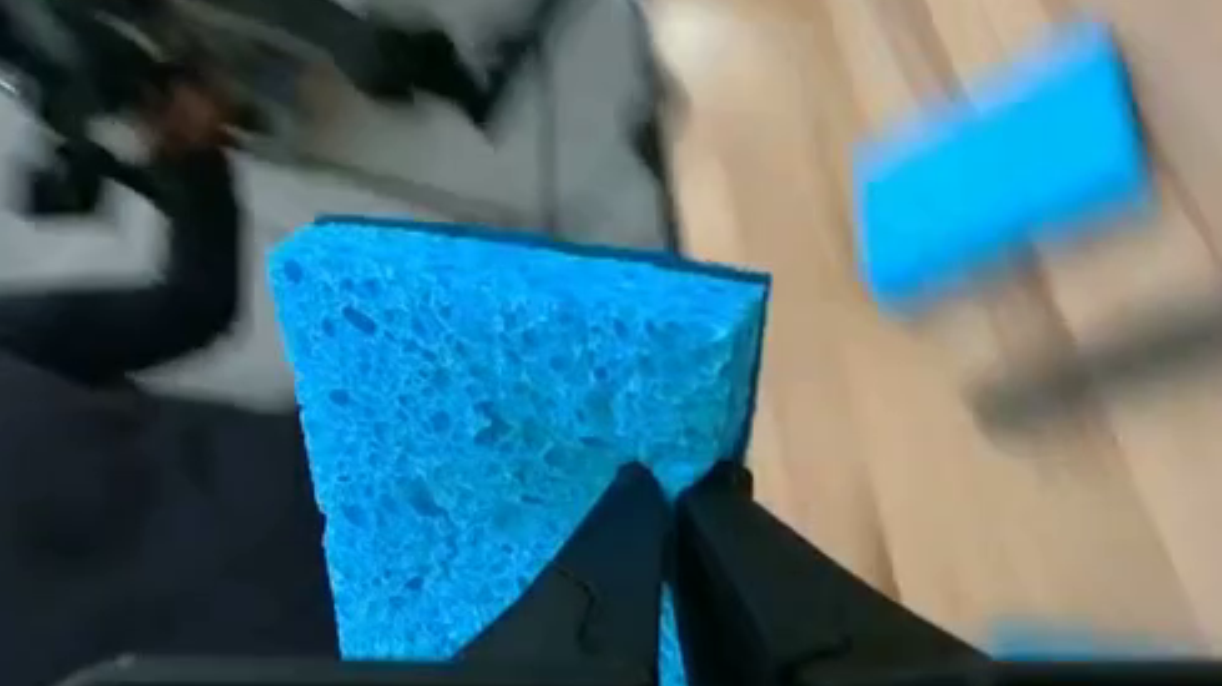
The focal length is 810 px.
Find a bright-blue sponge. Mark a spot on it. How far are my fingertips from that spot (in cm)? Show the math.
Where the fingertips would meet: at (656, 493), depth ≈ 10.9 cm
Bright-blue sponge: at (1013, 165), depth ≈ 27.8 cm
Ahead = object depth - fingertip depth = 27.8 - 10.9 = 16.9 cm
Right of the fingertips ≈ 14.0 cm
Down from the fingertips ≈ -8.4 cm
Straight-line distance = √(ahead² + right² + down²) = √(16.9² + 14.0² + (-8.4)²) = 23.5 cm
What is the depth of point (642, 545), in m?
0.079
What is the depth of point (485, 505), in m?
0.116
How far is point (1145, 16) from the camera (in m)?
0.263
